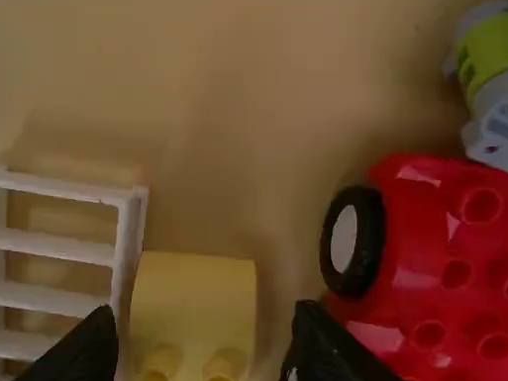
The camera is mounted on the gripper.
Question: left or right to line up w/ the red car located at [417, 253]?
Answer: Confirmed: right.

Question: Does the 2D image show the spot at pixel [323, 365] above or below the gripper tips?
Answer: The spot at pixel [323, 365] appears below the gripper tips in the 2D image.

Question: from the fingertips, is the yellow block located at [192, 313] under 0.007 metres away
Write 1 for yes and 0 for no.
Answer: 0

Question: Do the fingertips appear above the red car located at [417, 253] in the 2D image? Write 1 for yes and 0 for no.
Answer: 0.

